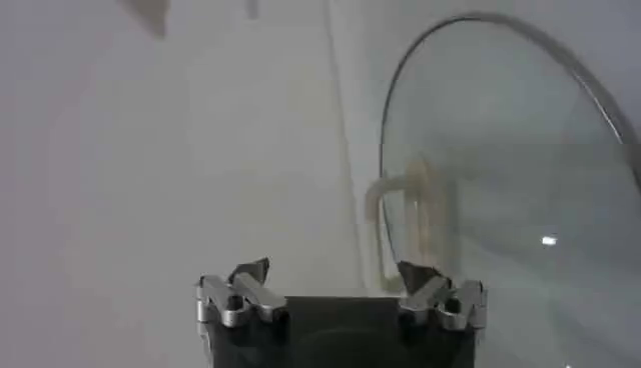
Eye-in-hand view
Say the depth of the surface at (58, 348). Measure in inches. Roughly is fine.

21in.

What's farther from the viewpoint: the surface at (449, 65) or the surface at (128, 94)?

The surface at (128, 94).

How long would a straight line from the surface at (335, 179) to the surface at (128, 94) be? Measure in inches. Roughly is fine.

14in.

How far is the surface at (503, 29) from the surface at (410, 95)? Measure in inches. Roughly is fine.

5in.

